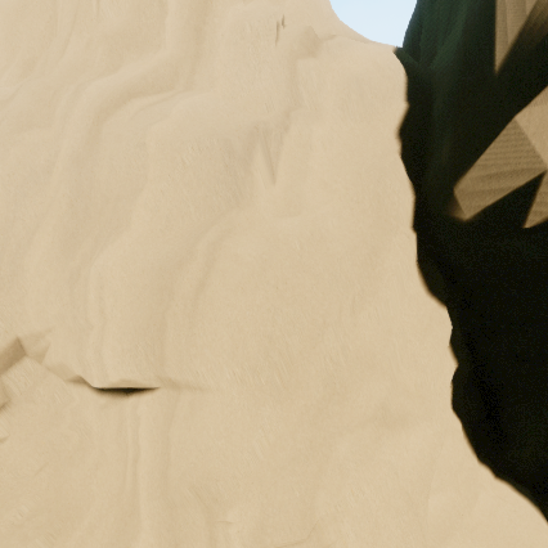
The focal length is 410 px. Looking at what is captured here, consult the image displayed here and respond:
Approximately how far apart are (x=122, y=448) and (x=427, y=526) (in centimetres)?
494

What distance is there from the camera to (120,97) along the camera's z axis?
266 inches

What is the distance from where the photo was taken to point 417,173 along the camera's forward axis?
23.0 feet

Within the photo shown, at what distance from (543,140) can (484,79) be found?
131 centimetres

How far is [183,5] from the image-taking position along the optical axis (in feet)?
23.0

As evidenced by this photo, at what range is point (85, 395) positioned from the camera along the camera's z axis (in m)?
7.09

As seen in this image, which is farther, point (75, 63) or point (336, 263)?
point (75, 63)

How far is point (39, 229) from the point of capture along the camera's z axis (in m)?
6.58

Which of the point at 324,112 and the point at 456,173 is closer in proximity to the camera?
the point at 456,173

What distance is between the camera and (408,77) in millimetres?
7144

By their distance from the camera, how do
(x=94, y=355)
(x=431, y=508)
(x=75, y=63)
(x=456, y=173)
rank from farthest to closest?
(x=75, y=63) > (x=431, y=508) > (x=94, y=355) > (x=456, y=173)

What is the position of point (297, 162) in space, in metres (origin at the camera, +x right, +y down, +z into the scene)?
(0.40, -1.79, 6.53)

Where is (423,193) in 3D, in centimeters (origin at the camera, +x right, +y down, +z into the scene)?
(246, -132, 652)

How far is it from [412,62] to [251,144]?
3.69 metres

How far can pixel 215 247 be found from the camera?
580 centimetres

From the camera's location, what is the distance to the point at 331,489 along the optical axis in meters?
5.47

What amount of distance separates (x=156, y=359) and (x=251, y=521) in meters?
2.56

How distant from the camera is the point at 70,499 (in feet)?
23.0

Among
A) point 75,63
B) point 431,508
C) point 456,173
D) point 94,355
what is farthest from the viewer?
point 75,63

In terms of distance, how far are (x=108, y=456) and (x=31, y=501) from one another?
1.22 metres

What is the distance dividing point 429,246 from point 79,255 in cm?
562

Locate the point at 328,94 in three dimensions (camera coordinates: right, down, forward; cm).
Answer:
(94, -303, 681)

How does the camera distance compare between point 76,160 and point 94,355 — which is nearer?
point 94,355
